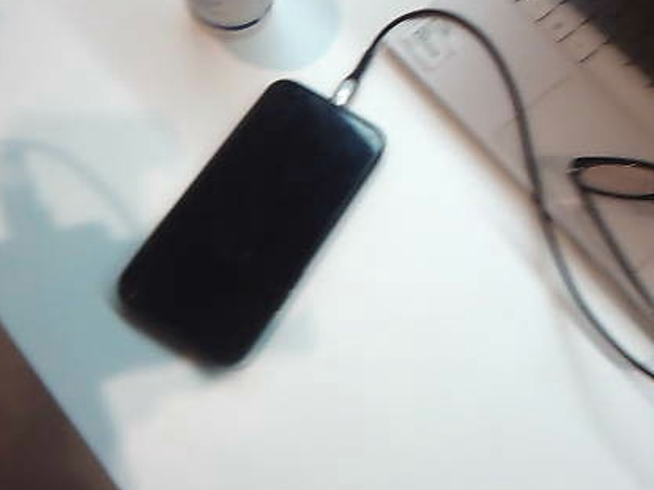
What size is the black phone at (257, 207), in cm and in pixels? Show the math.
Physical span: about 16.6 cm
Edge pixels: (166, 339), (331, 102)
Span in the image = sqrt((331 - 166)^2 + (339 - 102)^2) = 289 px
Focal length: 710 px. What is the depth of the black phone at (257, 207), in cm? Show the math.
Depth = focal length * physical span / span in the image = 710 * 16.6 / 289 = 40.8 cm
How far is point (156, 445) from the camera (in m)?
0.368
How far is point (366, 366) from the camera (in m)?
0.387
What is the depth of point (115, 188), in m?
0.412
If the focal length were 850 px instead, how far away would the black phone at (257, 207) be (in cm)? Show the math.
Depth = focal length * physical span / span in the image = 850 * 16.6 / 289 = 48.8 cm
